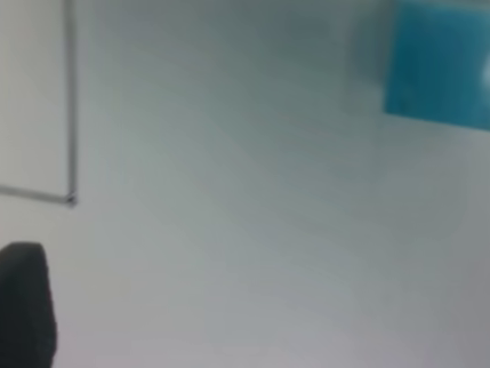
fingertips to the blue cube - 6.2 inches.
